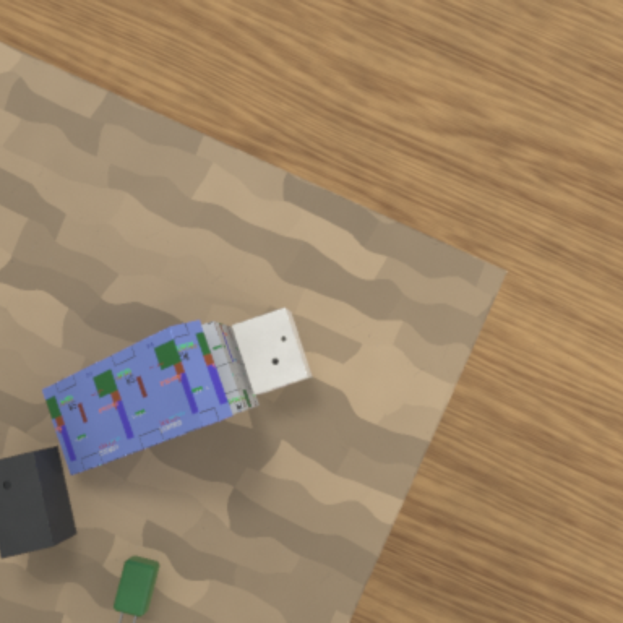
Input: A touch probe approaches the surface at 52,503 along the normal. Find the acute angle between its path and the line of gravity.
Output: ~89°.
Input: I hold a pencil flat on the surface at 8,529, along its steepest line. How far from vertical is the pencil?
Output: ~90°.
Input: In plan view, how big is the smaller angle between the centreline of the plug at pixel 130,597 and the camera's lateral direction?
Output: ~76°.
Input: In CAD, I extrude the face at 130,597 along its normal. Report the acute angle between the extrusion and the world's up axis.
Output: ~0°.
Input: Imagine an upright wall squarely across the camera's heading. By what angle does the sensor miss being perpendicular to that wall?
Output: ~5°.
